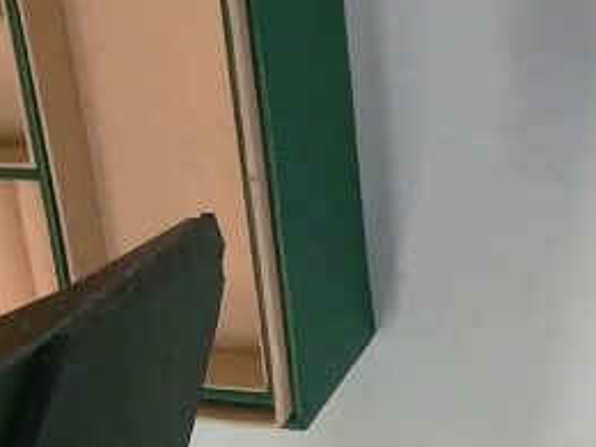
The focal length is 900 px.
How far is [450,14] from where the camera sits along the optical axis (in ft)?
0.86

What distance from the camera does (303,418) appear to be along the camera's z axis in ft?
0.87

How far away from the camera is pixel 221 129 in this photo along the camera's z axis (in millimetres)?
255

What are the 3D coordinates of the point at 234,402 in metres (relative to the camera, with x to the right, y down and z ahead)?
(-0.017, 0.051, 0.272)

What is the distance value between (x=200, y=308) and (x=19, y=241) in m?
0.16

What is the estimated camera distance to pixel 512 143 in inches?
10.63

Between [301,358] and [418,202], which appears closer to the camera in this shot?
[301,358]

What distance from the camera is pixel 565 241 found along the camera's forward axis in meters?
0.27

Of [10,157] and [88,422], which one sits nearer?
[88,422]

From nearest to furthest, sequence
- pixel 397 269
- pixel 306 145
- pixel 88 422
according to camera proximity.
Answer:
pixel 88 422 → pixel 306 145 → pixel 397 269

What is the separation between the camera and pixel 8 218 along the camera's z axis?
0.941ft

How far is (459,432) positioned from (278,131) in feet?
0.45

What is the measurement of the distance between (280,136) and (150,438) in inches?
5.13

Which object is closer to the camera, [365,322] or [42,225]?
[42,225]

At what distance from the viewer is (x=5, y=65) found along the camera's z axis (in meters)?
0.28

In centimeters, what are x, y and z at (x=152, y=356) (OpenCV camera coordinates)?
(-1.8, 1.7, 12.3)

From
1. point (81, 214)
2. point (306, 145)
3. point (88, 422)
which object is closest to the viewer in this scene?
point (88, 422)

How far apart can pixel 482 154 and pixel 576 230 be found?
0.04 m

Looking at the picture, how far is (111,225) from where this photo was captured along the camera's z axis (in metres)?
0.28

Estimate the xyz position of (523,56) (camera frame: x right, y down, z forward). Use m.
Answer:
(0.067, -0.050, 0.258)

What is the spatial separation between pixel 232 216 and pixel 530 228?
9.2cm

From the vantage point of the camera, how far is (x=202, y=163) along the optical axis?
26.2 cm

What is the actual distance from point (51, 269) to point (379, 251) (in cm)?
10.1
